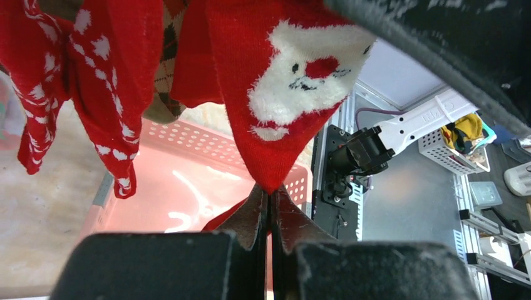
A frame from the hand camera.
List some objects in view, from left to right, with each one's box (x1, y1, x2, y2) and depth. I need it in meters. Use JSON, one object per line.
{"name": "pink plastic basket", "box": [80, 120, 312, 241], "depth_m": 0.451}
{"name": "clear plastic container", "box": [470, 181, 503, 209], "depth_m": 2.232}

